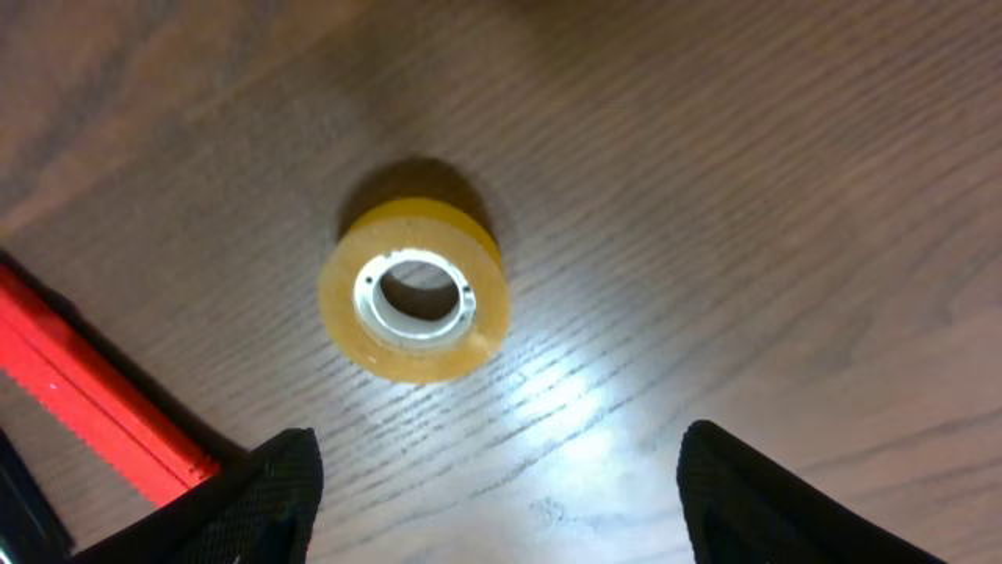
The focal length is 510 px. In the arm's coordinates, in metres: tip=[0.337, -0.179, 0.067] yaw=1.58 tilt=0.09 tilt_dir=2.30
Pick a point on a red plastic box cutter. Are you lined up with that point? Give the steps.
Red plastic box cutter: at (50, 359)
Going straight down, the gripper lands at: (482, 323)
Offset right in the image ≈ -0.137 m
Offset up in the image ≈ -0.015 m
Image right, in the arm's axes = (cos(yaw), sin(yaw)) = (cos(1.58), sin(1.58)) = (-0.009, 1.000)
Image up, in the arm's axes = (-sin(yaw), cos(yaw)) = (-1.000, -0.009)
Move = offset right × image right + offset up × image up = -0.137 × (-0.009, 1.000) + (-0.015) × (-1.000, -0.009) = (0.016, -0.137) m
Target = tip + move = (0.337, -0.179) + (0.016, -0.137) = (0.353, -0.316) m
Length of the move = √(0.016² + (-0.137)²) = 0.138 m
Lined up (within 0.02 m)? 0.138 ≥ 0.02, so no
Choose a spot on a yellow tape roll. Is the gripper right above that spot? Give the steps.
Yellow tape roll: at (418, 351)
Going straight down, the gripper lands at: (482, 323)
Offset right in the image ≈ -0.019 m
Offset up in the image ≈ -0.010 m
Image right, in the arm's axes = (cos(yaw), sin(yaw)) = (cos(1.58), sin(1.58)) = (-0.009, 1.000)
Image up, in the arm's axes = (-sin(yaw), cos(yaw)) = (-1.000, -0.009)
Move = offset right × image right + offset up × image up = -0.019 × (-0.009, 1.000) + (-0.010) × (-1.000, -0.009) = (0.010, -0.019) m
Target = tip + move = (0.337, -0.179) + (0.010, -0.019) = (0.347, -0.198) m
Length of the move = √(0.010² + (-0.019)²) = 0.021 m
Lined up (within 0.02 m)? 0.021 ≥ 0.02, so no
